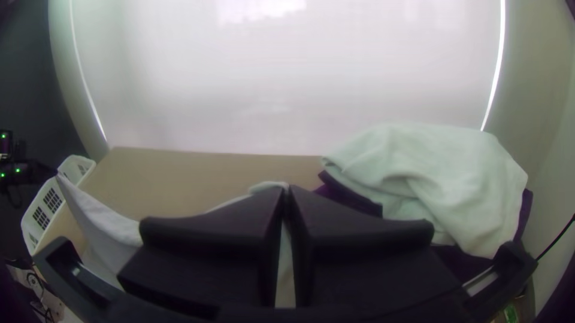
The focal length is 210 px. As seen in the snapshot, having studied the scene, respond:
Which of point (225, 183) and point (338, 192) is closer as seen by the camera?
point (338, 192)

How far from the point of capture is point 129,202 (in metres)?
0.418

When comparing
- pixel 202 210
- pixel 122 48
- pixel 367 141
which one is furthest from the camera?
pixel 122 48

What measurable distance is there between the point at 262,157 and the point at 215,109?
23.3 centimetres

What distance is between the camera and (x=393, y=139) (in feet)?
0.802

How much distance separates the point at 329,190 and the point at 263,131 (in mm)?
405

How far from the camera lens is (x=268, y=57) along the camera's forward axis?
529 mm

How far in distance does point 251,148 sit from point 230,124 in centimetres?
10.9

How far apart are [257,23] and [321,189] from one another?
44.1 cm

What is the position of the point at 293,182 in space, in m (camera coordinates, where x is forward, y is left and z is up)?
(0.468, -0.012, -0.104)

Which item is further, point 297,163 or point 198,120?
point 198,120

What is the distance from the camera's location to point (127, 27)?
50.0 cm

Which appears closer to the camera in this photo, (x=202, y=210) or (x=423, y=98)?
(x=202, y=210)

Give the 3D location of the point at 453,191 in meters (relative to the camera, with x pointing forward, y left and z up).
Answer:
(0.164, -0.180, -0.059)

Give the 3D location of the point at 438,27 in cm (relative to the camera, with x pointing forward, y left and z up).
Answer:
(40.3, -42.7, 31.1)

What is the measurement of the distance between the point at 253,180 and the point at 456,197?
41.9 cm

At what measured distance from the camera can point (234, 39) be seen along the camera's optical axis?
509mm

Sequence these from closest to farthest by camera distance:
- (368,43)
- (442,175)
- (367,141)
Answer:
(442,175), (367,141), (368,43)

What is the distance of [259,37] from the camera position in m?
0.500

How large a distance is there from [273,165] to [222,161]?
14.7 cm

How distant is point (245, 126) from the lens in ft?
2.148

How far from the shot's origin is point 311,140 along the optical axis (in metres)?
0.646

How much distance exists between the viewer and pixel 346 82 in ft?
1.764
